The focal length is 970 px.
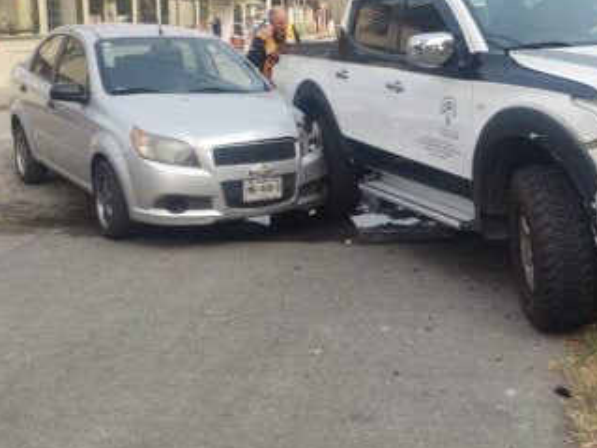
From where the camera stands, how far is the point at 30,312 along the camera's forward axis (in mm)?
5796

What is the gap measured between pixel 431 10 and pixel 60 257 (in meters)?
3.14

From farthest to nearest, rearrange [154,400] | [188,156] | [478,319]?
[188,156] → [478,319] → [154,400]

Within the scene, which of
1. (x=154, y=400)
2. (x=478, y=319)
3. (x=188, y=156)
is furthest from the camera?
(x=188, y=156)

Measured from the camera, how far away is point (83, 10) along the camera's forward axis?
93.6 feet

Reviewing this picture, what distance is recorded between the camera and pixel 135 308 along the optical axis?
577 centimetres

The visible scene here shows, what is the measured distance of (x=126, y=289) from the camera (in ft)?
20.2

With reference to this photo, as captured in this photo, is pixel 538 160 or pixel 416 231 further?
pixel 416 231

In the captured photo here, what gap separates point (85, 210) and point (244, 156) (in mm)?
2239

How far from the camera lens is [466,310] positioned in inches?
217

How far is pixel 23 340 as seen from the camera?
208 inches

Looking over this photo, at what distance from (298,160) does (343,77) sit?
71 centimetres

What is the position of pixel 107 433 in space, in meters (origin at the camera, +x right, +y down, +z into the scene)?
(-0.78, 0.86, 4.09)

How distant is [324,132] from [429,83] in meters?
1.81

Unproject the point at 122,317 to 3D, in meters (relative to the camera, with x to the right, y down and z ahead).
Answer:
(-1.00, 0.53, 5.61)

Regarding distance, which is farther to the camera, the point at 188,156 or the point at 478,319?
the point at 188,156

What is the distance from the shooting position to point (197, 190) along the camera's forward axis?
6.92 metres

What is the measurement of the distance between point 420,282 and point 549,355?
1437 millimetres

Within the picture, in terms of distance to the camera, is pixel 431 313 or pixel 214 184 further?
pixel 214 184

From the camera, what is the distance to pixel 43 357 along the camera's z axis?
16.5 feet

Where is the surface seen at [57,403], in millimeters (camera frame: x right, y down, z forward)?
(-1068, 795, 4416)

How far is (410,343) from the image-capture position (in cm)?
500

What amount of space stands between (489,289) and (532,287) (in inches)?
35.8
